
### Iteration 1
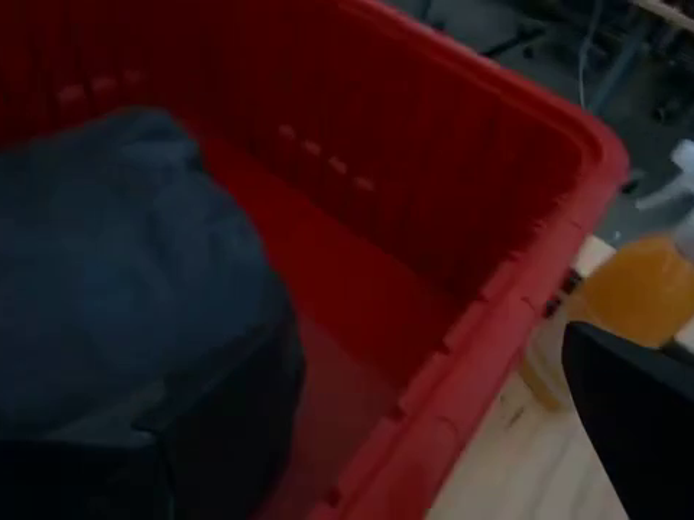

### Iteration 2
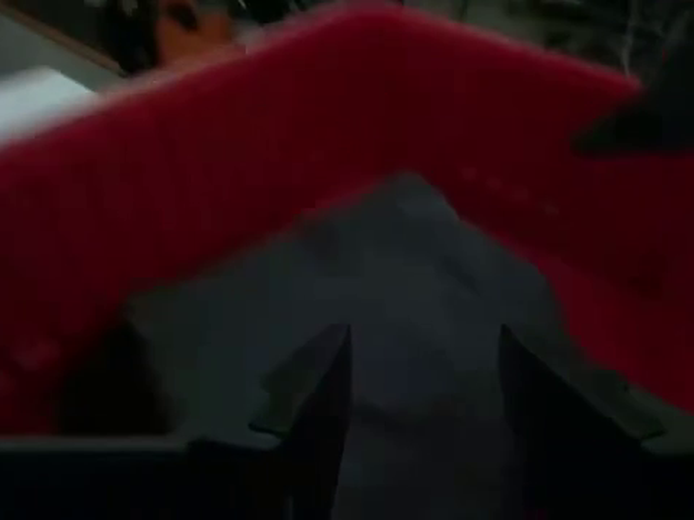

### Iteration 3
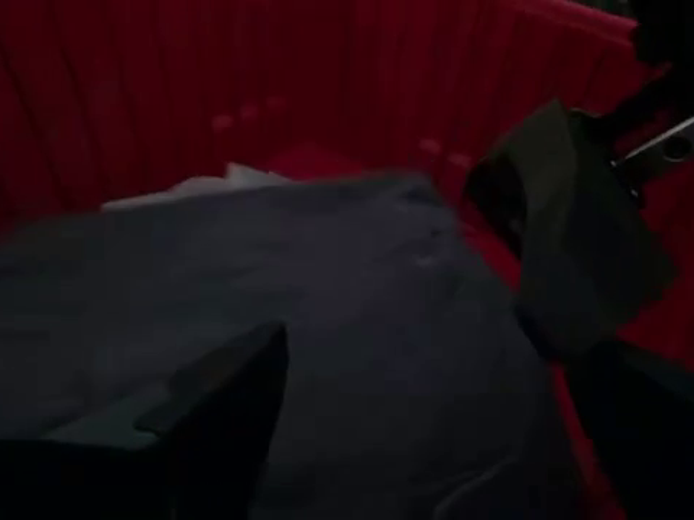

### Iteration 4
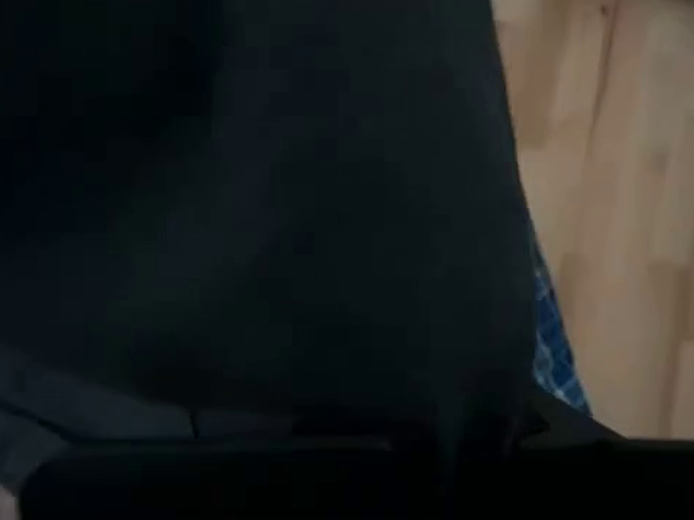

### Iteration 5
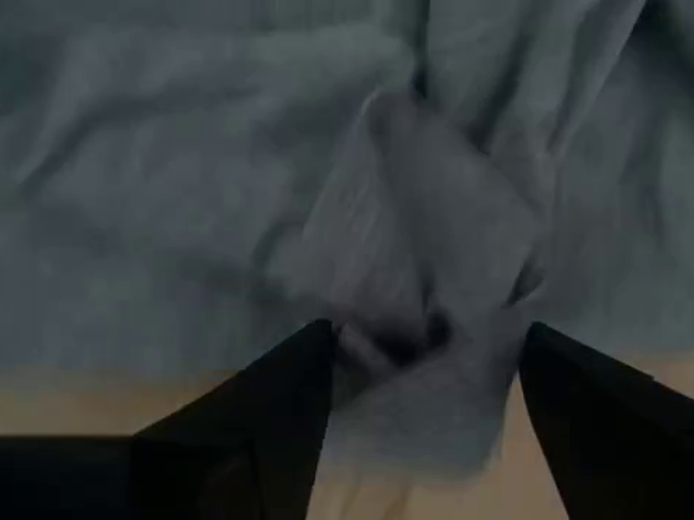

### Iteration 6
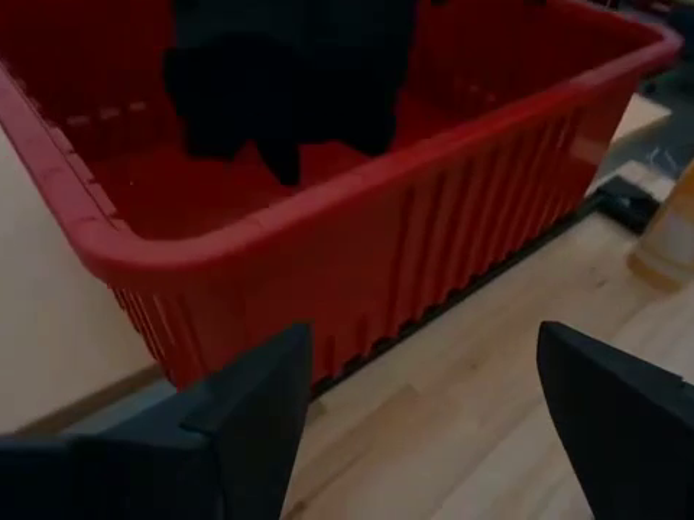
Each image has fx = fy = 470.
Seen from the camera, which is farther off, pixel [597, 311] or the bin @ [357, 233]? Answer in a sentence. The farther one is pixel [597, 311].
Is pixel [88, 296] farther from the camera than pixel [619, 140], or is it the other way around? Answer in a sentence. I think pixel [619, 140].
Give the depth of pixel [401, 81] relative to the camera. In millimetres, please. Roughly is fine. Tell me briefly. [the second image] Around 503 millimeters.
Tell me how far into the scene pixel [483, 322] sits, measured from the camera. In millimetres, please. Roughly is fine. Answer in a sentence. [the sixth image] I'd estimate 489 millimeters.
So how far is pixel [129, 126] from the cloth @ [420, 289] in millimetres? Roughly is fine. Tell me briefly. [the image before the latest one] Just about 82 millimeters.
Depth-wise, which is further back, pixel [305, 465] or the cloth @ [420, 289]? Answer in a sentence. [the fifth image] My answer is the cloth @ [420, 289].
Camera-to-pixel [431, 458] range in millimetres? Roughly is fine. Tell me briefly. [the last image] About 382 millimeters.
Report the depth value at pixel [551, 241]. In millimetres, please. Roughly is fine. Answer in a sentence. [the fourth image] It's 485 millimeters away.
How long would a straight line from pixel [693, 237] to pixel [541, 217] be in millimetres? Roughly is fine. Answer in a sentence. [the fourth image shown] It's about 172 millimeters.
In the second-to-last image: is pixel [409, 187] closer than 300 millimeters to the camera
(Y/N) Y
